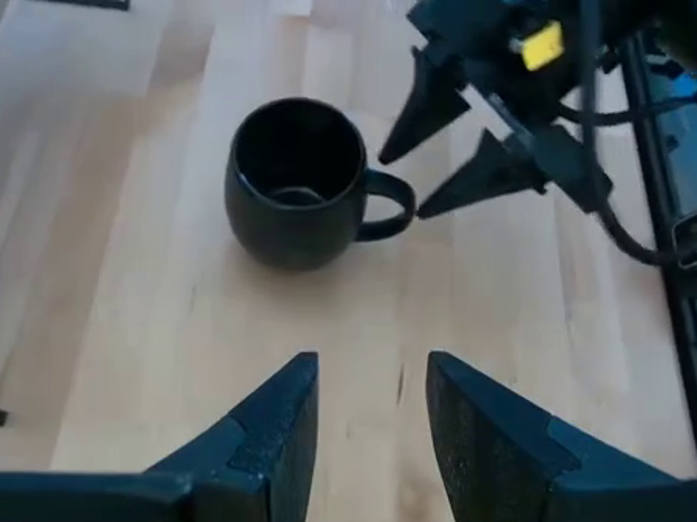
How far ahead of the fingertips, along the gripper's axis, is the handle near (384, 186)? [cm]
Approximately 25.0 cm.
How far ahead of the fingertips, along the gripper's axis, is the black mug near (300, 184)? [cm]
Approximately 29.0 cm.
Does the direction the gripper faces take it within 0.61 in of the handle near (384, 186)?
Nope.
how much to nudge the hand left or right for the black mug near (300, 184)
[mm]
Left: 29 mm.
